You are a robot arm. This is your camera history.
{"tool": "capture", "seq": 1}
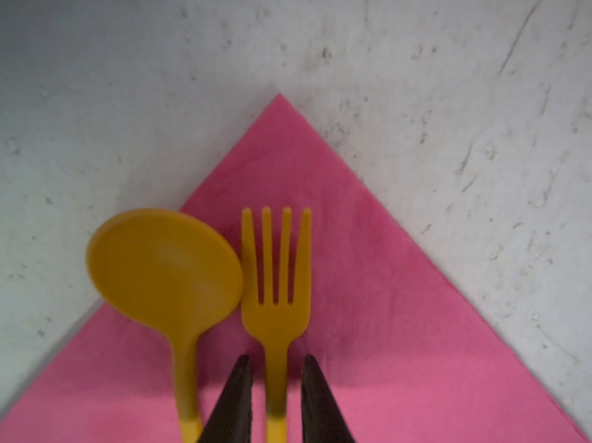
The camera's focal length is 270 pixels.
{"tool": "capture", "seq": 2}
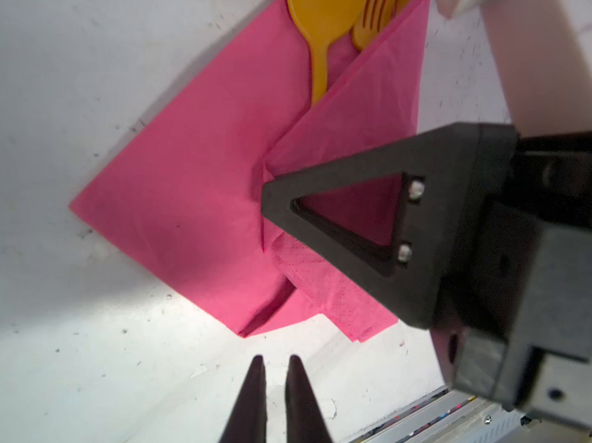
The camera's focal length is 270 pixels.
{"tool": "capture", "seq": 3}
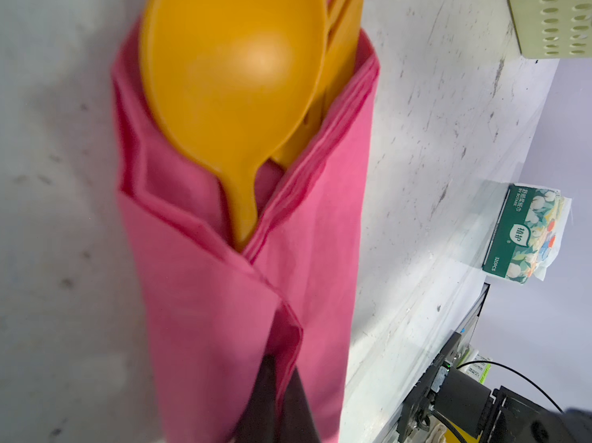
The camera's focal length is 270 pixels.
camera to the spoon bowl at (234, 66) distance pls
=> Estimated at 0.054 meters.
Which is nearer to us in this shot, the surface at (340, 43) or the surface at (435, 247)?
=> The surface at (340, 43) is closer to the camera.
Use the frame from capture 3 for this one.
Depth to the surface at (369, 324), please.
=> I'd say 0.178 meters.
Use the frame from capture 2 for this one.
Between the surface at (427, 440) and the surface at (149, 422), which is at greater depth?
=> The surface at (427, 440), it's more distant.
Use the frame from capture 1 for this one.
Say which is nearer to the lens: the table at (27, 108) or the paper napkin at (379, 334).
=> The table is closest.
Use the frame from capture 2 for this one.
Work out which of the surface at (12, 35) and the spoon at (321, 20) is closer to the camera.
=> The closer one is the surface at (12, 35).
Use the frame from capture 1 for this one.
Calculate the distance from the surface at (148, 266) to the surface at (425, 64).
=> I get 0.091 meters.
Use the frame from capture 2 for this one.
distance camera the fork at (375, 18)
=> It's 0.138 meters away.
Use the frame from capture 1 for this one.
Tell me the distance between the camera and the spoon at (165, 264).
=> Looks like 0.069 meters.
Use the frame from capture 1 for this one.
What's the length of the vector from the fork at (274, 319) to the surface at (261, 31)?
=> The distance is about 0.078 meters.
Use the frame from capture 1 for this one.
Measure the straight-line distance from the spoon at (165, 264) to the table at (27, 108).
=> 0.055 meters or so.
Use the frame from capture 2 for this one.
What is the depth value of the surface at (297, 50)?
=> Close to 0.126 meters.
